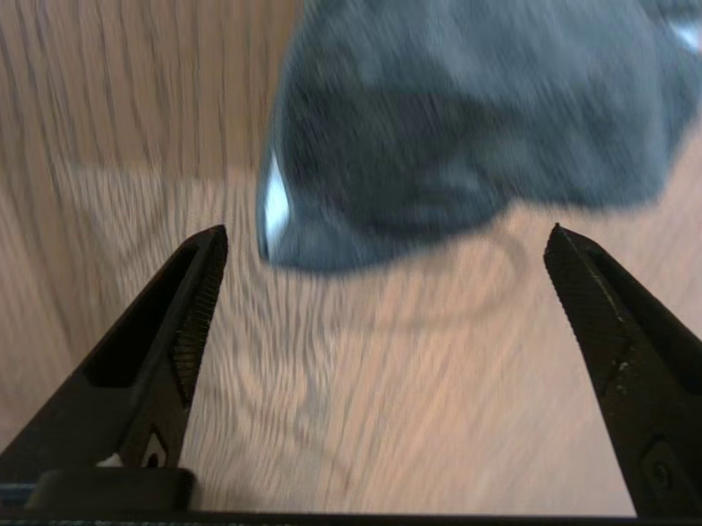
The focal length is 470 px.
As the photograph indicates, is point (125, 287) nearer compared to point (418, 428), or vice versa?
point (125, 287)

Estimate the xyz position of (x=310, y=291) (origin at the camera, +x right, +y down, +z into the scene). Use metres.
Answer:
(-0.022, 0.014, 0.240)

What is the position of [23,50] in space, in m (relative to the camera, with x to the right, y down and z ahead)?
(-0.121, -0.078, 0.171)

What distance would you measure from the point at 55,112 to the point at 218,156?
0.064 m

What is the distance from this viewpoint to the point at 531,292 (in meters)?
0.243

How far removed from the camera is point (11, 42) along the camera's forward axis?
169 millimetres

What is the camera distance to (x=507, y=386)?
0.288 meters

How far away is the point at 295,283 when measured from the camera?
0.774 ft

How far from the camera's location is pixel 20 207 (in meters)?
0.210

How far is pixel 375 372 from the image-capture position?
0.277 metres

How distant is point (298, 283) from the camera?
23.6 centimetres

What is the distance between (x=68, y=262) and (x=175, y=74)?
0.371 ft

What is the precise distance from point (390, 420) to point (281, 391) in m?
0.074

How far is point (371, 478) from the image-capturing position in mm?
348

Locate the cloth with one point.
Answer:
(468, 125)

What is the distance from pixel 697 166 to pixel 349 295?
16.8cm

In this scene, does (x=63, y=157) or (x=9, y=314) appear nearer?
(x=63, y=157)
